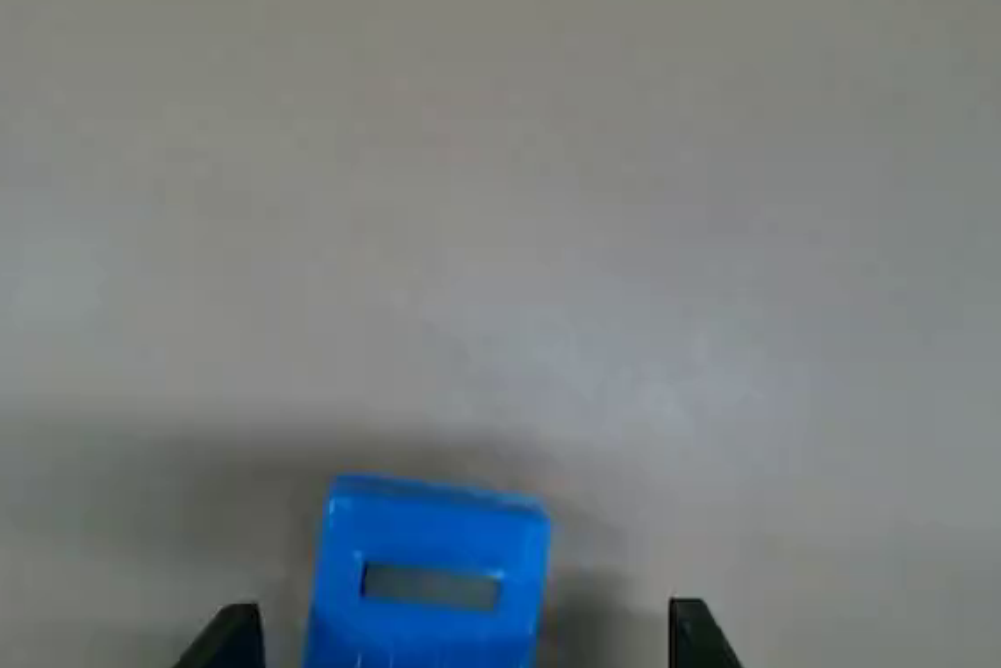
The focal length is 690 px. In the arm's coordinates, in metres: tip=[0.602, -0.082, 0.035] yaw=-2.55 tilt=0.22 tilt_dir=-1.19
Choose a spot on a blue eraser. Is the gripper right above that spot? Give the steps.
Blue eraser: at (414, 635)
Going straight down, the gripper lands at: (472, 606)
Error right in the image: about -0.012 m
Error up in the image: about -0.004 m
Image right, in the arm's axes = (cos(yaw), sin(yaw)) = (cos(-2.55), sin(-2.55)) = (-0.830, -0.558)
Image up, in the arm's axes = (-sin(yaw), cos(yaw)) = (0.558, -0.830)
Move = error right * image right + error up * image up = -0.012 * (-0.830, -0.558) + (-0.004) * (0.558, -0.830) = (0.008, 0.010) m
New position = tip + move = (0.602, -0.082) + (0.008, 0.010) = (0.610, -0.072) m
Distance to move = sqrt(0.008^2 + 0.010^2) = 0.013 m
Lined up (within 0.02 m)? 0.013 < 0.02, so yes
